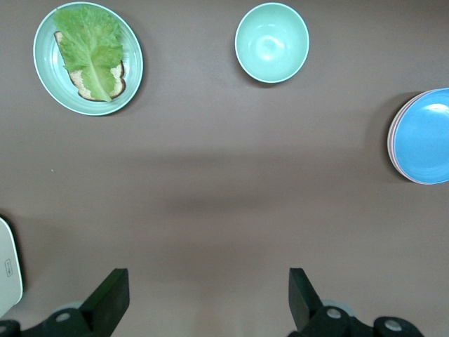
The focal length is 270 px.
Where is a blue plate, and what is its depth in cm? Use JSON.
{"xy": [423, 136], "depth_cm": 57.4}
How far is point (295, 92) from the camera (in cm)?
55.5
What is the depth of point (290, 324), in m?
0.687
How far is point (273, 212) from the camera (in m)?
0.613
